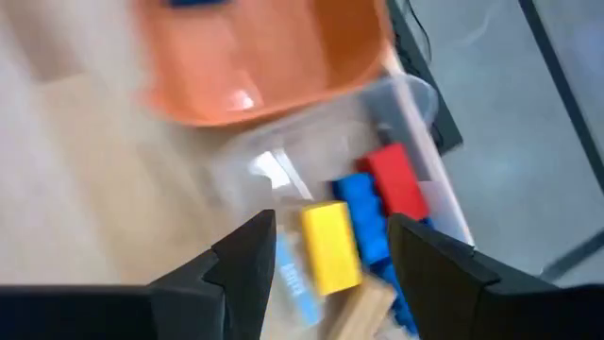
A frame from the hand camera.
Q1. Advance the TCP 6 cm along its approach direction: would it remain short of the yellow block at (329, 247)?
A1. yes

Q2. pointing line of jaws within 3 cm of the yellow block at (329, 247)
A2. no

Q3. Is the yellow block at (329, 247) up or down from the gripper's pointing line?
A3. down

